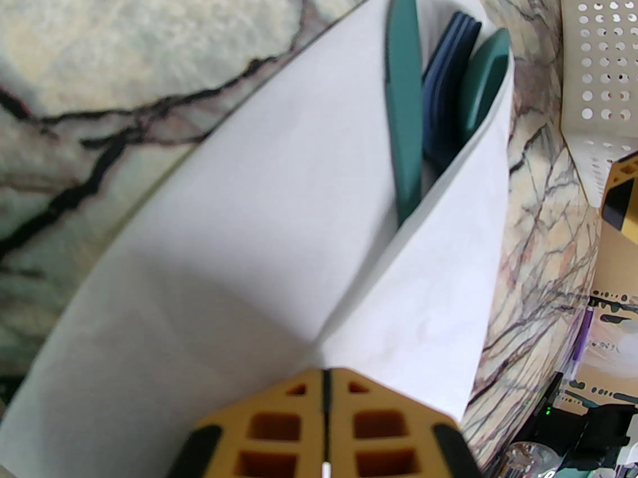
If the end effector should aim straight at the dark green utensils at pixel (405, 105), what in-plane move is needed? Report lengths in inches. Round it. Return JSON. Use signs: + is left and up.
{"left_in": -1, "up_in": 2}
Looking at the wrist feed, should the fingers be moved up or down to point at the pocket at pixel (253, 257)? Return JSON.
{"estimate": "up"}
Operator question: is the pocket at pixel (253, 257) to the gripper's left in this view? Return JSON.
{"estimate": true}
